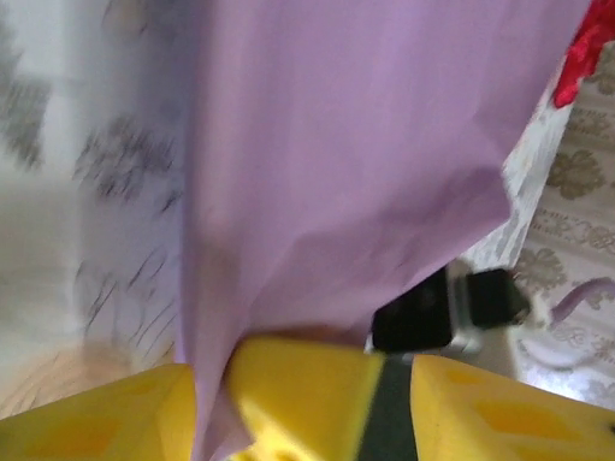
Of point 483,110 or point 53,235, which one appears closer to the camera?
point 53,235

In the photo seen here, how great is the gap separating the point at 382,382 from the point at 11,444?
0.085 meters

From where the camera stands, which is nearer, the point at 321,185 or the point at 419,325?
the point at 321,185

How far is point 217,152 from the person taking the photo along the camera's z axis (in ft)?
0.333

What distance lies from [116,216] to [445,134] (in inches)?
4.63

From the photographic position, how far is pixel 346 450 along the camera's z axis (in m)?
0.109

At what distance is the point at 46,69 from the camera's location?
78mm

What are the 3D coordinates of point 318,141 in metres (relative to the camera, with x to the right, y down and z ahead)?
(0.003, -0.025, 0.132)

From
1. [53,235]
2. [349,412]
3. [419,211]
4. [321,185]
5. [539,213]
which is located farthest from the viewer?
[539,213]

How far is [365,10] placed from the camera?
5.07 inches

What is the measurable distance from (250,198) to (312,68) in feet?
0.126

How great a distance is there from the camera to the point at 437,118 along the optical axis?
0.165 m

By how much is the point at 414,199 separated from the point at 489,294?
5.8 centimetres

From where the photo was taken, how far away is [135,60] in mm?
91

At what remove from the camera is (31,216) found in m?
0.085

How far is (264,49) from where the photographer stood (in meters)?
0.105

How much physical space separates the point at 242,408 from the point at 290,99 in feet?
0.261

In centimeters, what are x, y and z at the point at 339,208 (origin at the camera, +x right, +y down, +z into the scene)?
(1.0, -0.7, 14.4)

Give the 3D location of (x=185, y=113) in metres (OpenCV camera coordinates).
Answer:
(-0.028, -0.027, 0.105)

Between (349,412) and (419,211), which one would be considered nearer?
(349,412)

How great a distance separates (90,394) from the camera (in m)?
0.078

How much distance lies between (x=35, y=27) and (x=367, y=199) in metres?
0.102

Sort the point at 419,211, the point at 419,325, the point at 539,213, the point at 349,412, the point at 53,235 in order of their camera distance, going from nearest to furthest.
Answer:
the point at 53,235 < the point at 349,412 < the point at 419,211 < the point at 419,325 < the point at 539,213
